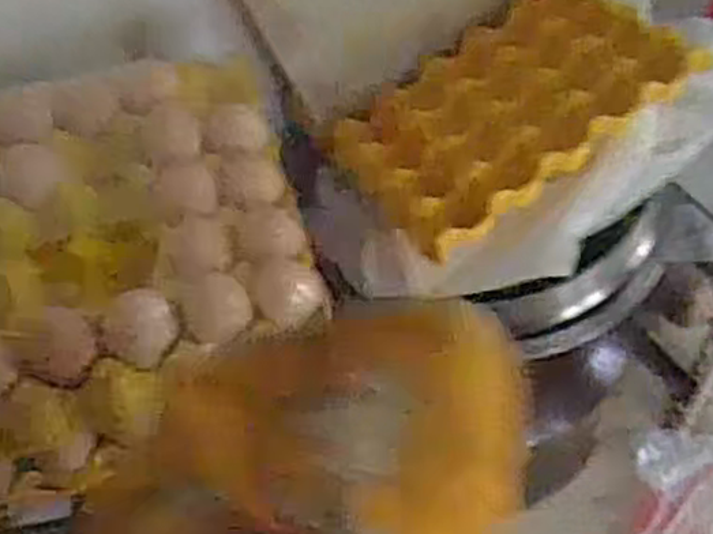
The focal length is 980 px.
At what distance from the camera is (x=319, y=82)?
0.96m

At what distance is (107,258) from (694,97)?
1.654 feet

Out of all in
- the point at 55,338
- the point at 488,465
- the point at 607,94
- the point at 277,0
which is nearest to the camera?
the point at 488,465

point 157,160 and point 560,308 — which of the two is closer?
point 157,160

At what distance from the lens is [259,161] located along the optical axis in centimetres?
72.9

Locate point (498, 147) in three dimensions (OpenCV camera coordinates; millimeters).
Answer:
(122, -102, 832)

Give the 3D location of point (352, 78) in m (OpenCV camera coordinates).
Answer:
(-0.001, -0.183, 0.964)

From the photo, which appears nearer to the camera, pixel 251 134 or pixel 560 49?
pixel 251 134

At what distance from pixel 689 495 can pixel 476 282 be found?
0.78 metres

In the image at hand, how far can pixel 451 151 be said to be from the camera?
847 mm

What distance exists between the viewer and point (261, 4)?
3.048ft

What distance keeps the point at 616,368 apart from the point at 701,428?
341 mm

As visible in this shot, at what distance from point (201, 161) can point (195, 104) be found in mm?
56

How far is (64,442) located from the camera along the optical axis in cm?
63.9

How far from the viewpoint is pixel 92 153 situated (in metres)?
0.74

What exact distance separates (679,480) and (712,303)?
30.6 cm

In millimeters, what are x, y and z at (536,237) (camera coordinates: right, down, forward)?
(152, -25, 813)

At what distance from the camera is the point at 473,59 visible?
0.91 m

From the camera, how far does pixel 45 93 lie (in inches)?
30.24

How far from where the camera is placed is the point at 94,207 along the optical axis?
0.71 meters

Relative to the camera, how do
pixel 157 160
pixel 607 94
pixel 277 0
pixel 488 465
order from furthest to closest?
pixel 277 0 → pixel 607 94 → pixel 157 160 → pixel 488 465

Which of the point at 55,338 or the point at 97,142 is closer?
the point at 55,338

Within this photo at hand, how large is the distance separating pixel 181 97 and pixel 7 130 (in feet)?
0.41
